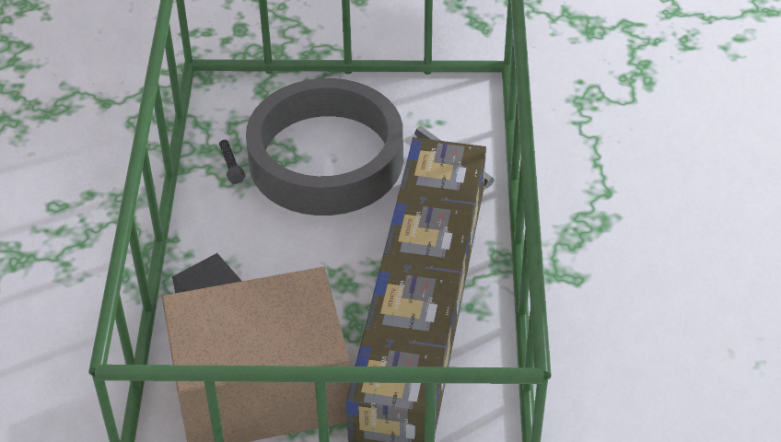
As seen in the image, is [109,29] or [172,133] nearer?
[172,133]

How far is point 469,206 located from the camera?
0.81m

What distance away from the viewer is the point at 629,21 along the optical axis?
3.182 ft

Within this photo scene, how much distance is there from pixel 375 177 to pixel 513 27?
117 millimetres

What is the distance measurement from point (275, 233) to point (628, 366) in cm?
21.7

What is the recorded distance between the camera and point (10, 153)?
2.918 ft

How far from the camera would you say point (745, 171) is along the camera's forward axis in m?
0.87

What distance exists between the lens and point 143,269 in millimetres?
769

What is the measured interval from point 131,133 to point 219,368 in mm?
279

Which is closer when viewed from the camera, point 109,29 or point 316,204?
point 316,204

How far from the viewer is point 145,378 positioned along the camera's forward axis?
66.4 cm

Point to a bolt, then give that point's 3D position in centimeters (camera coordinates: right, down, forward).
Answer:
(234, 169), at (-9.3, -3.0, 86.5)

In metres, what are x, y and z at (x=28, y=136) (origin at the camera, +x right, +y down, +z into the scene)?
(-0.224, -0.052, 0.899)

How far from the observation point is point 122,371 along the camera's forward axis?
0.66 metres

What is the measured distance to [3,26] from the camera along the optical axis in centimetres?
97.1

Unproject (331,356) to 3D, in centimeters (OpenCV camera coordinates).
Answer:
(-2.9, 6.7, 71.5)

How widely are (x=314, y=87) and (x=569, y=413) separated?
0.878 ft

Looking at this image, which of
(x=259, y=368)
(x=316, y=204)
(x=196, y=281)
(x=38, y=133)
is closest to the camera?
(x=259, y=368)
